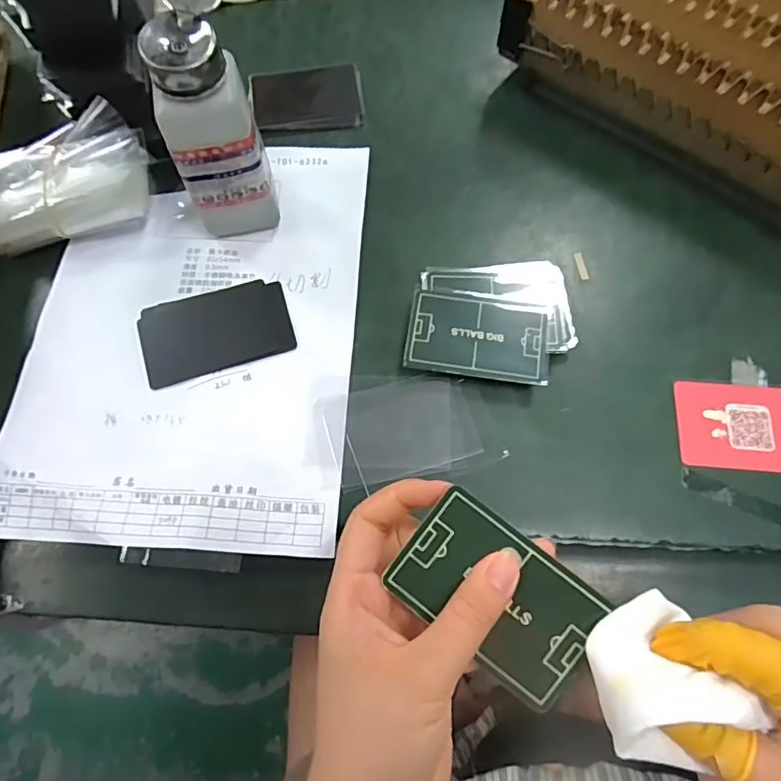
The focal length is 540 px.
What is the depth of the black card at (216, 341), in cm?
35.9
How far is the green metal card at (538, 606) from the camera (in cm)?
22.4
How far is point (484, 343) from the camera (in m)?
0.34
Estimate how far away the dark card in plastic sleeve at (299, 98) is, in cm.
43.1
